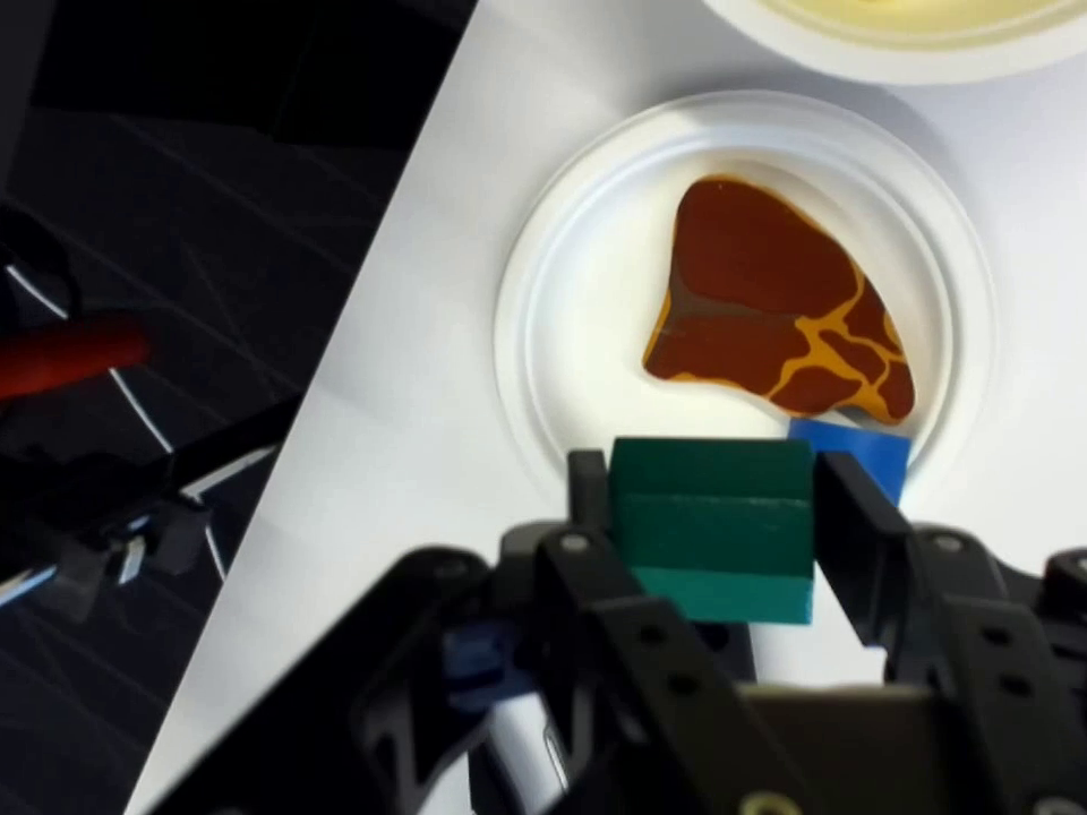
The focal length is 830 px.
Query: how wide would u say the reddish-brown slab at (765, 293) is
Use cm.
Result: It measures about 6.8 centimeters.
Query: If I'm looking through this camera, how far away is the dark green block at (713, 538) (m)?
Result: It's about 0.166 meters away.
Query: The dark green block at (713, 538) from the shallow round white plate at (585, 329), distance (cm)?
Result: They're about 11.8 centimeters apart.
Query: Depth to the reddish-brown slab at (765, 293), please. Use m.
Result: About 0.245 meters.
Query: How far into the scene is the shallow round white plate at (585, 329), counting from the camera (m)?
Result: Around 0.269 meters.
